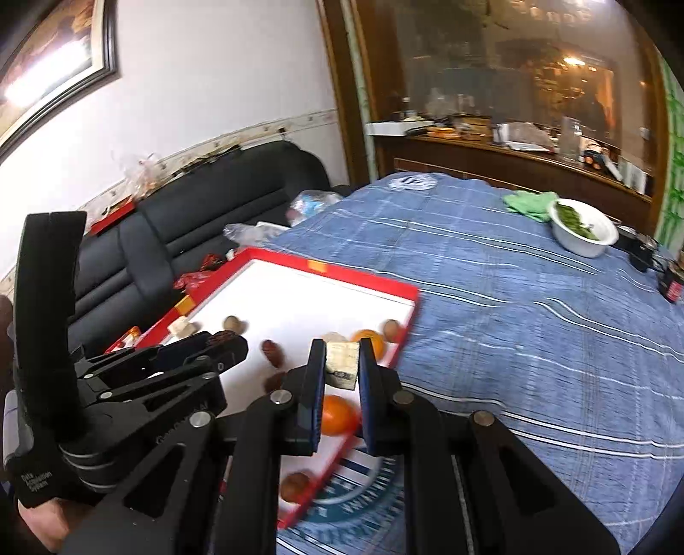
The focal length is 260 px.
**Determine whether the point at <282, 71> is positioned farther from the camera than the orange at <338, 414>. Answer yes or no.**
yes

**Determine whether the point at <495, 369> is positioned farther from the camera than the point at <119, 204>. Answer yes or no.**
no

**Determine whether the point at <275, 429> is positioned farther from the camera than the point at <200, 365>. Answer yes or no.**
no

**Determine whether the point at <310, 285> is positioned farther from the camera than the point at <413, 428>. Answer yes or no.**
yes

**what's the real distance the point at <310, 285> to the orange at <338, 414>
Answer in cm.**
18.0 cm

